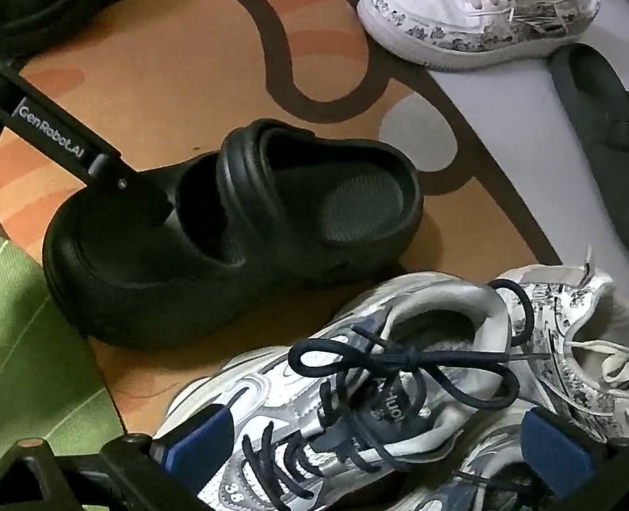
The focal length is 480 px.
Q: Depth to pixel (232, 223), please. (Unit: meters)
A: 0.262
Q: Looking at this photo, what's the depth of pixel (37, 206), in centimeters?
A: 32.6
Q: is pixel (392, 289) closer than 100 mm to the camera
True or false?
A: False
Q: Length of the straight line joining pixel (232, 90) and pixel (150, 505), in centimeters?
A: 36.6
